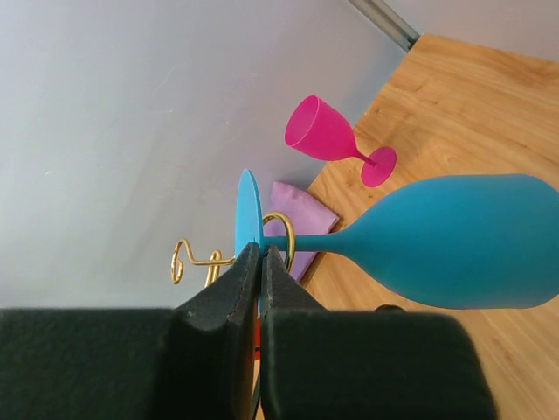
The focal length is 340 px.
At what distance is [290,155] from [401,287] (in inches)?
24.61

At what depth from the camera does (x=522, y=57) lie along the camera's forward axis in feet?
1.383

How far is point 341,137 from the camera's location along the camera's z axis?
0.499 metres

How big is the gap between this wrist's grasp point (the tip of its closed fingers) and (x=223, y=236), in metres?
0.716

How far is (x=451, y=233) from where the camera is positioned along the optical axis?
5.63 inches

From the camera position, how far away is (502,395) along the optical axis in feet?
1.007

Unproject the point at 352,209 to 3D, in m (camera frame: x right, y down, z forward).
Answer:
(0.131, 0.003, 0.590)

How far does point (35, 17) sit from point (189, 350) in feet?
2.299

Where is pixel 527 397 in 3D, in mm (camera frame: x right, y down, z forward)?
(218, 164, 292)

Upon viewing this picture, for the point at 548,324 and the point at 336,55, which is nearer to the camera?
the point at 548,324

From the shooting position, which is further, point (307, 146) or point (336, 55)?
point (336, 55)

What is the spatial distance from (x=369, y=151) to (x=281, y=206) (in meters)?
0.220

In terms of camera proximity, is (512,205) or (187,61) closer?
(512,205)

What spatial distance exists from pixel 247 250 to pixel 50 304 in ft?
3.127

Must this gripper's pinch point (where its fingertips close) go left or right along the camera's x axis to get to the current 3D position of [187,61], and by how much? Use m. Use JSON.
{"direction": "left", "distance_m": 0.157}

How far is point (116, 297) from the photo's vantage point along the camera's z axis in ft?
2.927

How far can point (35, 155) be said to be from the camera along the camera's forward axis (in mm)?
654

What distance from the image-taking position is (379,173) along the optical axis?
1.849 feet

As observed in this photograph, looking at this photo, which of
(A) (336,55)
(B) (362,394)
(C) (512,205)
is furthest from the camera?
(A) (336,55)

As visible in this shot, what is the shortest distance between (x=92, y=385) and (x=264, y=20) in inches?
26.56

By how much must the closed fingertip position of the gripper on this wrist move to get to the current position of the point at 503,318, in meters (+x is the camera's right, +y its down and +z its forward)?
(0.229, 0.089, 0.181)

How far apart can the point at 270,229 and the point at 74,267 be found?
1.618 ft

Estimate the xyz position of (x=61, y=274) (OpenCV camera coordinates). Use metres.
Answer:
(-0.523, 0.162, 0.818)

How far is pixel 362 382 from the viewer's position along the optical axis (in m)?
0.029

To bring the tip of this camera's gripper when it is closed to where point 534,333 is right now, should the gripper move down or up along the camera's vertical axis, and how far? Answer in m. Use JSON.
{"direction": "down", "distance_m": 0.095}

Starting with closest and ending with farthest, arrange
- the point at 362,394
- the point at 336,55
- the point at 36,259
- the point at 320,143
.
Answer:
the point at 362,394 → the point at 320,143 → the point at 336,55 → the point at 36,259

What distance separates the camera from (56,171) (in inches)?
26.74
